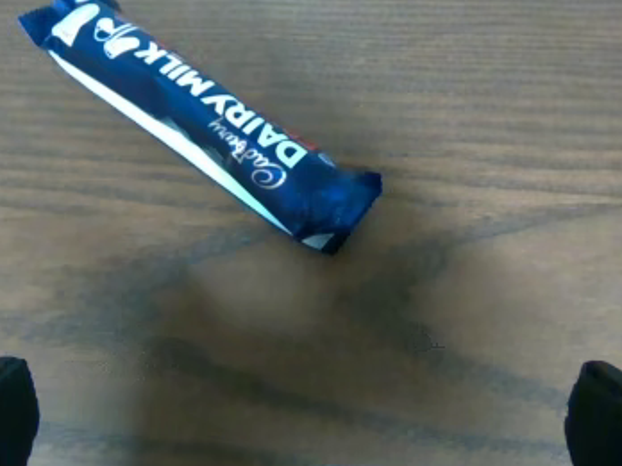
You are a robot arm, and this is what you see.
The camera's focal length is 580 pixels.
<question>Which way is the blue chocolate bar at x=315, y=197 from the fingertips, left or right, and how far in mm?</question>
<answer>About 7 mm right.</answer>
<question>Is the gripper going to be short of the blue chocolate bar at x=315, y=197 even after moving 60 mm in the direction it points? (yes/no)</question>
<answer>Yes.</answer>
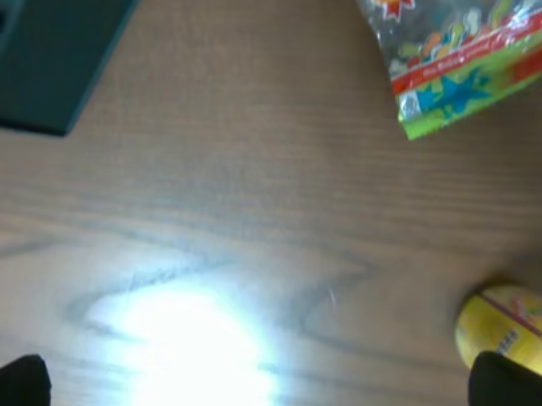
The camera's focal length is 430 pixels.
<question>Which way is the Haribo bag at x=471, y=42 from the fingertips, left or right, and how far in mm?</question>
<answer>About 105 mm right.</answer>
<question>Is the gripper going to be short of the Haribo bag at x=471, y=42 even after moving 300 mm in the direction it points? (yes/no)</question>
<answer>No.</answer>
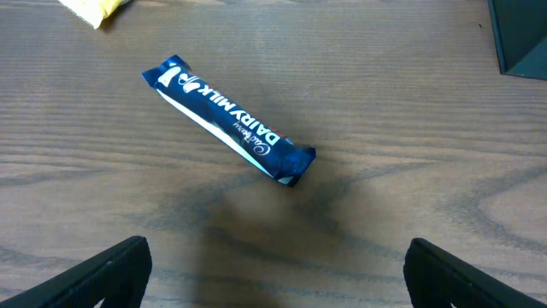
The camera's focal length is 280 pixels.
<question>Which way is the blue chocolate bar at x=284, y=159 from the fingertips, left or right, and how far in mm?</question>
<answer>About 7 mm right.</answer>
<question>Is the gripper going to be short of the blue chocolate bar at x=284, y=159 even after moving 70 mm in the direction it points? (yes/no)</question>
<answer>Yes.</answer>
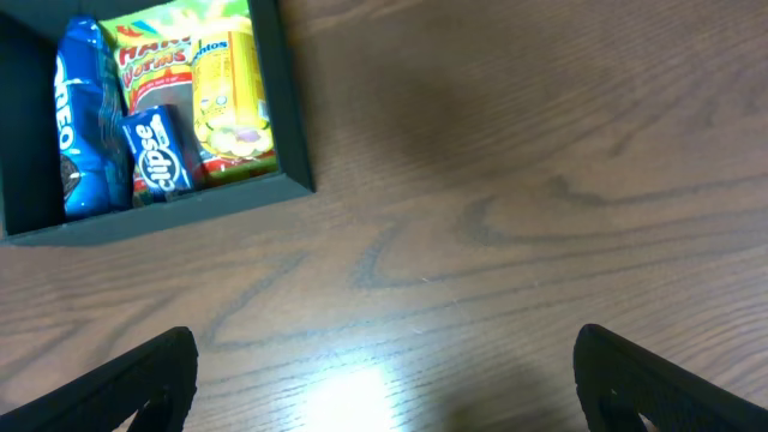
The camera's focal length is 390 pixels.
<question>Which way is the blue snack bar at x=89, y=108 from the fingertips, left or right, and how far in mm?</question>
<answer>About 235 mm left.</answer>
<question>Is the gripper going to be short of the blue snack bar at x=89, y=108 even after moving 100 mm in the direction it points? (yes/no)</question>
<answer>Yes.</answer>
